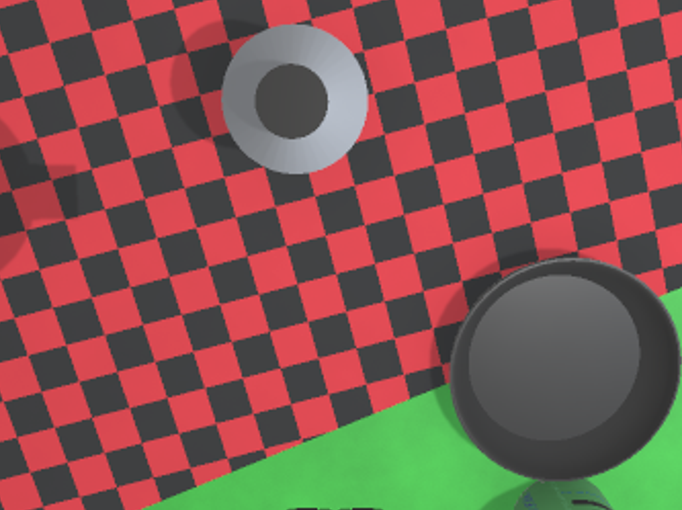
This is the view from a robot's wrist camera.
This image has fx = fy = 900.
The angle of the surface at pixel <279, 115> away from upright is 90°.
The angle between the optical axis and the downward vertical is 10°.
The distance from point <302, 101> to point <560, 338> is 27.5cm.
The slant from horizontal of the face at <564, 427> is 1°.
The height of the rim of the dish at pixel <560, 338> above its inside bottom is 2.8cm.
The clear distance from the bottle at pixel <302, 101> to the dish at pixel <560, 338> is 12.3cm.
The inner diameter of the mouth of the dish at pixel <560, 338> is 14.0cm.
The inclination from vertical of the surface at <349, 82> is 32°.
